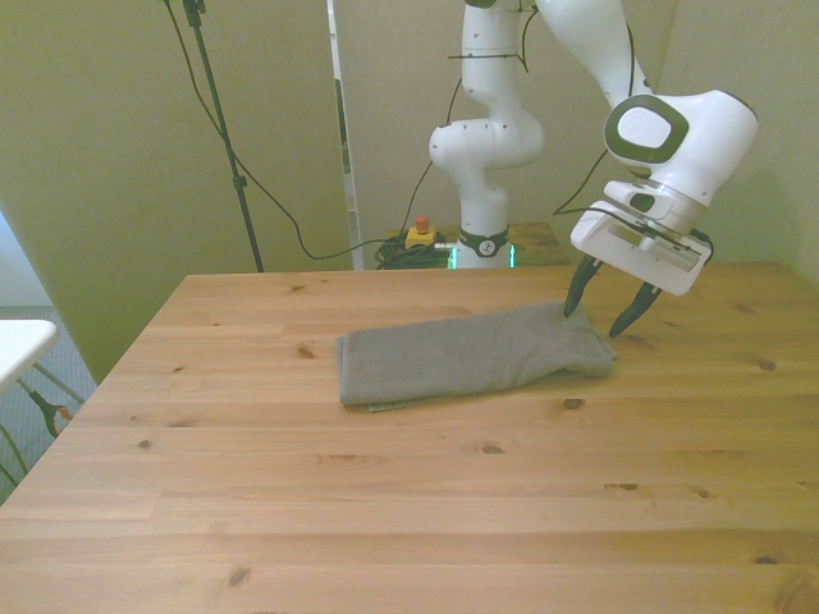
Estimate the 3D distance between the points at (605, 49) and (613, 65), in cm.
3.1
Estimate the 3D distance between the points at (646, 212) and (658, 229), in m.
0.035
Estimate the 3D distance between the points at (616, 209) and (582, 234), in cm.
5.3
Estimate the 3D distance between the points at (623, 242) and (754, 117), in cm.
20.9
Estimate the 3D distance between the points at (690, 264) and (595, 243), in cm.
15.0
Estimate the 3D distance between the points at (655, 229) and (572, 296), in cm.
14.3
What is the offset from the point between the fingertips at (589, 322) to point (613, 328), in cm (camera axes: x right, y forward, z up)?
4.0, 0.7, -0.8
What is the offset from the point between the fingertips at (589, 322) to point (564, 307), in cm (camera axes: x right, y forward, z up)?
-4.0, -1.0, 2.4
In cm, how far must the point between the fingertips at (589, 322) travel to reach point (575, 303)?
5.1
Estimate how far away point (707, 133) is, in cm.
63.4
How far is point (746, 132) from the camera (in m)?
0.623
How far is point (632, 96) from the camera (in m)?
0.685
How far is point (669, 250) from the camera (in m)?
0.712
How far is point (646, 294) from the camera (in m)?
0.745
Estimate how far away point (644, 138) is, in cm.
66.4
